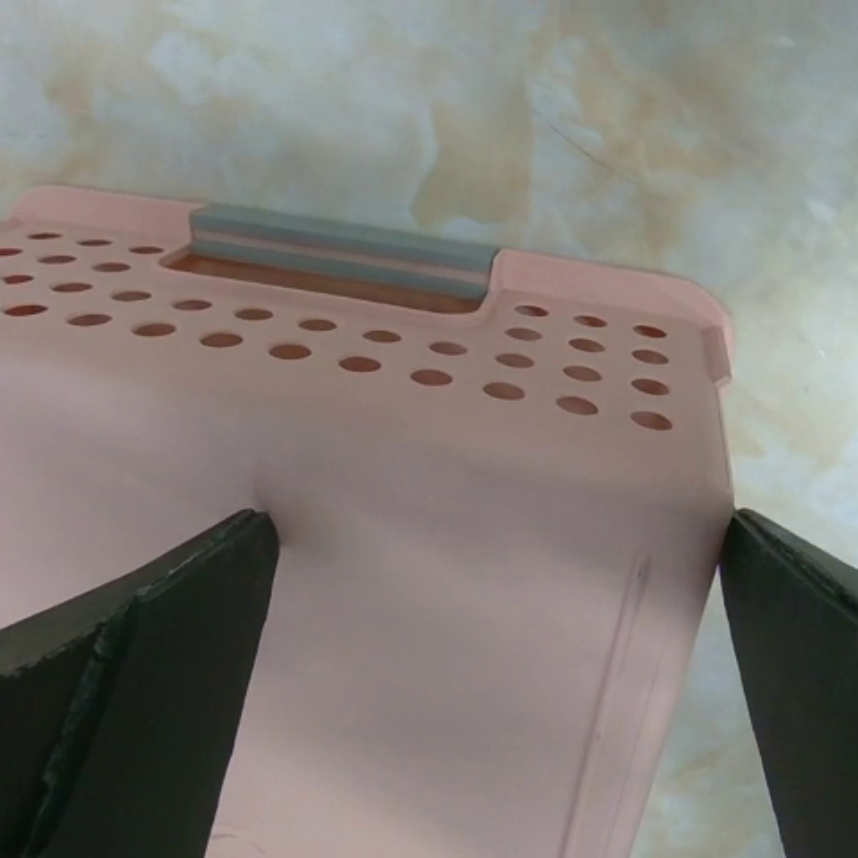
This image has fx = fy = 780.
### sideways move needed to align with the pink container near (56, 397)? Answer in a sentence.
The left-right offset of the pink container with respect to the end effector is 3.2 inches left.

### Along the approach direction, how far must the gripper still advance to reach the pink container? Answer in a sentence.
For the fingertips to be even with the pink container, the arm must advance 0.6 inches.

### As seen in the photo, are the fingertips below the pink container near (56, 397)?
Yes.

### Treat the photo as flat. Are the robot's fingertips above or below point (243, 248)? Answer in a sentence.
In the photo, the robot's fingertips are below point (243, 248).

